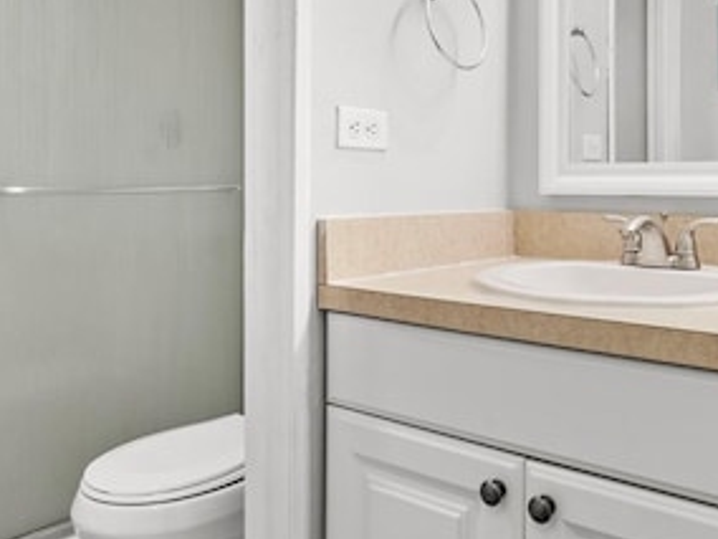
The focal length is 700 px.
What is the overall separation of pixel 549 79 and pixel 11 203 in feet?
4.71

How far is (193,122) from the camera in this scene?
2361 mm

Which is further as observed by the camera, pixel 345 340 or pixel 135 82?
pixel 135 82

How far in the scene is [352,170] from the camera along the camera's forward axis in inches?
50.5

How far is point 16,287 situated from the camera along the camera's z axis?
2.08 metres

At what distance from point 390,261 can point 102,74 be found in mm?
1270

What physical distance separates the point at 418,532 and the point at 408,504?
0.14ft

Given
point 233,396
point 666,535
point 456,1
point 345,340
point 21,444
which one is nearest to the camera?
point 666,535

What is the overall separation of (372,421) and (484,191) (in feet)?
2.13

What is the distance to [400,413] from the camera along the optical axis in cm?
113

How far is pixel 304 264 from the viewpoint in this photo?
47.7 inches

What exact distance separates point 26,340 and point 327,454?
3.86 feet

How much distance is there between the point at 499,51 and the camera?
5.25ft

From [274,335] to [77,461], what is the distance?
1.22 metres

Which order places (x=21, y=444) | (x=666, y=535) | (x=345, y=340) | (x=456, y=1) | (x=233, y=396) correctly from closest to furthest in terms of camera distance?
(x=666, y=535) → (x=345, y=340) → (x=456, y=1) → (x=21, y=444) → (x=233, y=396)

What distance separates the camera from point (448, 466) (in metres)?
1.06

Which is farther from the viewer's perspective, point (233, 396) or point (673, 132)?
point (233, 396)

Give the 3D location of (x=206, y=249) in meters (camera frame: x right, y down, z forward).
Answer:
(-0.47, -0.08, 2.43)

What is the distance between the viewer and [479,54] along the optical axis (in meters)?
1.53

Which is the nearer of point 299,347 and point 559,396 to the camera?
point 559,396

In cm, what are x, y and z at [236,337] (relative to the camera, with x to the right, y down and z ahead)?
(-38, 21, 254)

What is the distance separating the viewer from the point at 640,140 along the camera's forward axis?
4.73 feet

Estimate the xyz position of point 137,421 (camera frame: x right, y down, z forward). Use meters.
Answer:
(-0.62, 0.43, 2.33)
